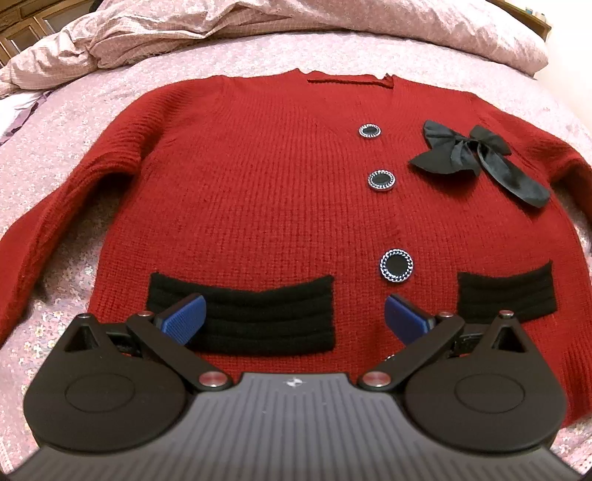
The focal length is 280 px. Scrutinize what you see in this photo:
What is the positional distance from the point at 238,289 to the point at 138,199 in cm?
11.6

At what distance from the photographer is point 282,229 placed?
0.185 meters

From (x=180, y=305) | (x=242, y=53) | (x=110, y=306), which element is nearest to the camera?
(x=180, y=305)

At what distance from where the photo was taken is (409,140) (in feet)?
0.823

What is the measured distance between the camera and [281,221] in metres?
0.189

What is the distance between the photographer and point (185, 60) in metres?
0.447

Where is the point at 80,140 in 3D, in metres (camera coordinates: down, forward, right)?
(-0.129, 0.284, -0.302)

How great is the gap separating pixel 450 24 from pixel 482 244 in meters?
0.686

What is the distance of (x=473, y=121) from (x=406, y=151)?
0.478ft

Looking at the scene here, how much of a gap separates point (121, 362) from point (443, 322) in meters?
0.104

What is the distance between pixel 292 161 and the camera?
0.226 meters

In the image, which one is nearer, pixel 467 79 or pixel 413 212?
pixel 413 212

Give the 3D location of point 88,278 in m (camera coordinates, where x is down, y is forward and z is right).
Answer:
(0.035, 0.169, -0.161)

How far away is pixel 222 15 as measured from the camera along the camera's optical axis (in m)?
0.448

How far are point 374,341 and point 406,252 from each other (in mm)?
61

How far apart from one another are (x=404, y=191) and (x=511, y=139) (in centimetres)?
20.3

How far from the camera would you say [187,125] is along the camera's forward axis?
262mm

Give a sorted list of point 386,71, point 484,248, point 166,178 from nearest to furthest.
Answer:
point 484,248 < point 166,178 < point 386,71

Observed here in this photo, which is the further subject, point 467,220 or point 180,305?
point 467,220

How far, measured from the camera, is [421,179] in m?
0.216

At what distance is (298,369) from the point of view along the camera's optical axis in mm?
151

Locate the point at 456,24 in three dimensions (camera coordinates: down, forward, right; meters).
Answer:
(-0.554, 0.483, 0.424)
